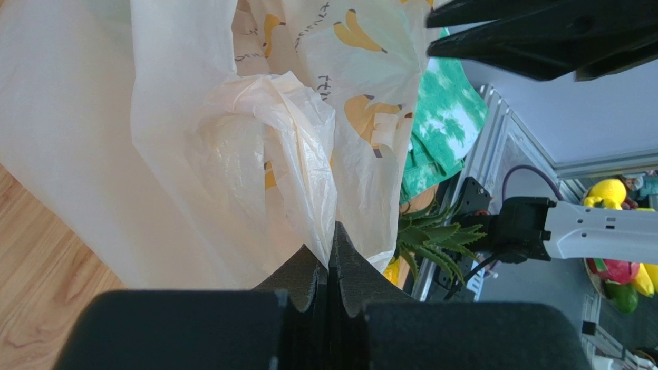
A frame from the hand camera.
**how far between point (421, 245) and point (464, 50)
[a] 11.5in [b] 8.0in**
[b] 8.0in

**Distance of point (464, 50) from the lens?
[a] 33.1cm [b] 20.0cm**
[b] 20.0cm

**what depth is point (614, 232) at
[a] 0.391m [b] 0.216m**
[a] 0.391m

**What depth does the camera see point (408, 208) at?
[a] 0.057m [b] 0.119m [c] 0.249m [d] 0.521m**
[d] 0.521m

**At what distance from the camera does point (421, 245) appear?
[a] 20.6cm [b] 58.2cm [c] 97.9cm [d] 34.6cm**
[d] 34.6cm

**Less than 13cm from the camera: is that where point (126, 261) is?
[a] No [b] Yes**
[a] No

